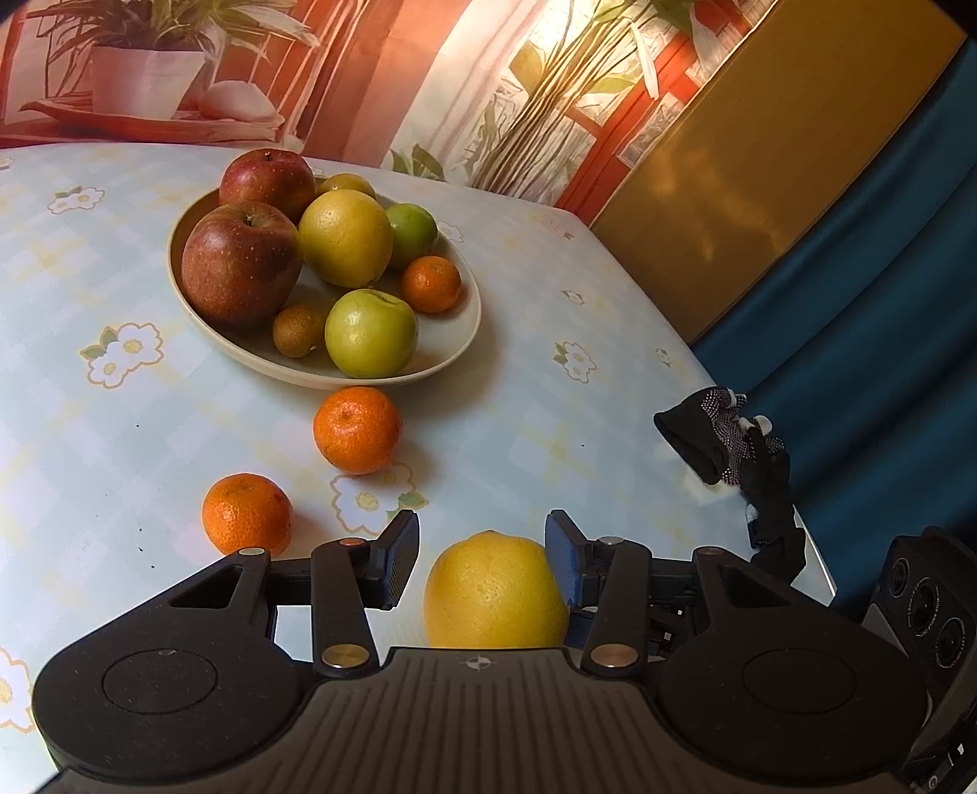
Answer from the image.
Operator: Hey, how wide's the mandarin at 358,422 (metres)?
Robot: 0.039 metres or so.
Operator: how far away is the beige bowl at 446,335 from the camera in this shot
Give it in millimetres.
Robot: Looks like 274 millimetres.
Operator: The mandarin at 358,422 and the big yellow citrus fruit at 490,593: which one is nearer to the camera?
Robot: That would be the big yellow citrus fruit.
